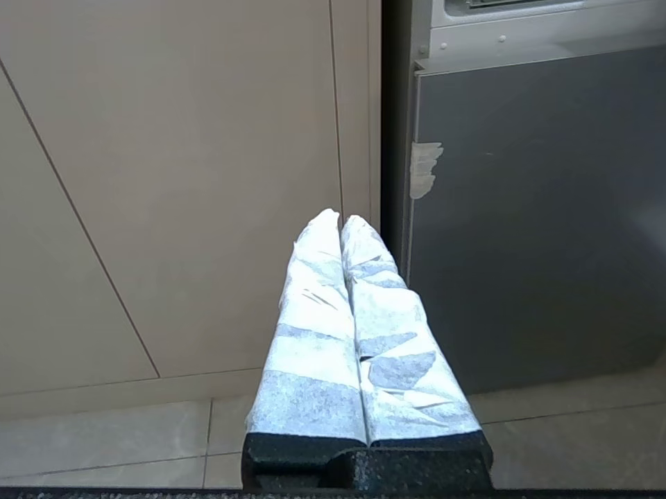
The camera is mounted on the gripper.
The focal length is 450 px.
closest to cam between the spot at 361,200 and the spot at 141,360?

The spot at 361,200.

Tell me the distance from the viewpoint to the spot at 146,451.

102.7 cm.

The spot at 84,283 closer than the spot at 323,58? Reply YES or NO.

NO.

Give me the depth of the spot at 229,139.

69.7 cm.

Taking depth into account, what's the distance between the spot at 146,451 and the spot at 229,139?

77.7 cm.

